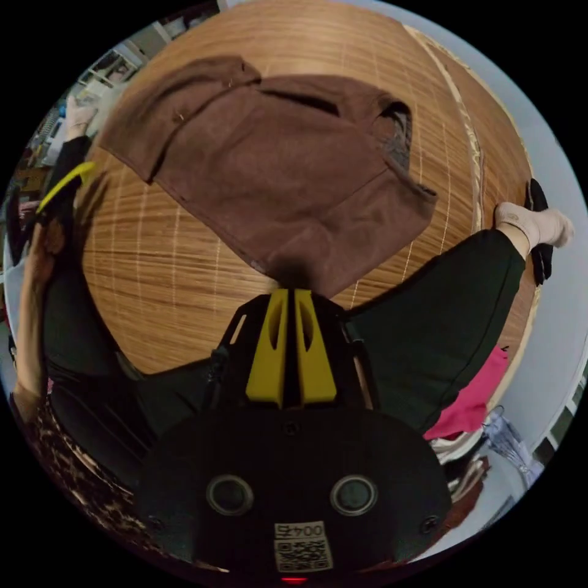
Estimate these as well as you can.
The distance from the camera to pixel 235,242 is 20.5 centimetres.
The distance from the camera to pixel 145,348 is 25.5 centimetres.
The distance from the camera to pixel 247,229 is 20.0 centimetres.
